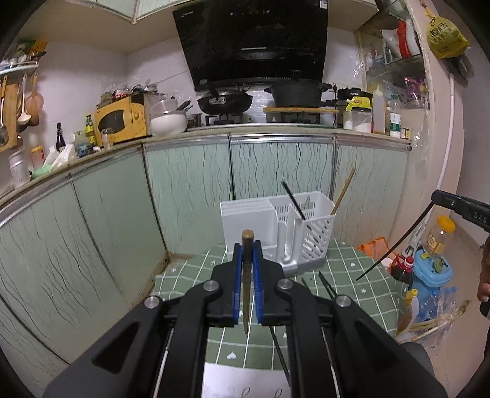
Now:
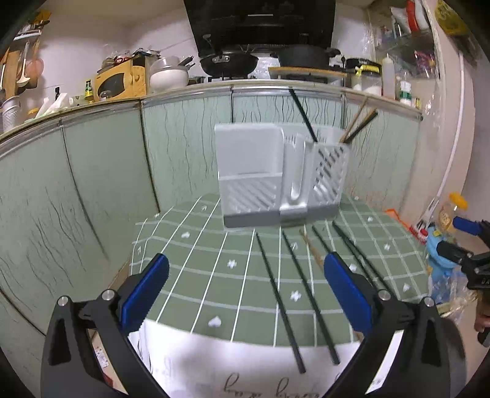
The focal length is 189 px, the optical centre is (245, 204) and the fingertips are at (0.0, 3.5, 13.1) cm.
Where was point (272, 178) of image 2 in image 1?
[268, 249]
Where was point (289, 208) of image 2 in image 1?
[282, 266]
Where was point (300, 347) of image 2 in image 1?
[288, 370]
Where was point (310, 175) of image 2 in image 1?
[300, 243]
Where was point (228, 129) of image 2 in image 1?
[232, 212]
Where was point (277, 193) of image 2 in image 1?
[273, 258]
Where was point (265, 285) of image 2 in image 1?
[265, 329]
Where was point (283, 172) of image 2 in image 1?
[277, 243]
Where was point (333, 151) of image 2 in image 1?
[319, 223]
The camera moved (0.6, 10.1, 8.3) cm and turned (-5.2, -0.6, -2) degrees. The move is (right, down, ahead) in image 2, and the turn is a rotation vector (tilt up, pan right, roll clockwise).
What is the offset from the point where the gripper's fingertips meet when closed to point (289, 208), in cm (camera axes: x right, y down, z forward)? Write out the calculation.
Match in image 1: (282, 266)
Lens distortion: too large to triangulate
Depth ≈ 33.7 cm
Right of the camera = (x - centre x) * depth / focal length = (289 - 245) * 33.7 / 189 = 7.8 cm
Down from the camera = (y - centre y) * depth / focal length = (208 - 204) * 33.7 / 189 = 0.7 cm
From the fingertips = (right, down, depth) - fingertips = (7.8, 0.7, 33.7) - (0.0, 3.5, 13.1) = (7.8, -2.8, 20.6) cm
Between the fingers? no
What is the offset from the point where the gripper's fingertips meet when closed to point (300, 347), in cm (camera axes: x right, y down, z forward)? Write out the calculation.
Match in image 1: (288, 370)
Lens distortion: too large to triangulate
Depth ≈ 16.0 cm
Right of the camera ≈ 6.1 cm
Down from the camera ≈ 16.2 cm
From the fingertips = (right, down, depth) - fingertips = (6.1, 16.2, 16.0) - (0.0, 3.5, 13.1) = (6.1, 12.7, 2.9) cm
Between the fingers? no
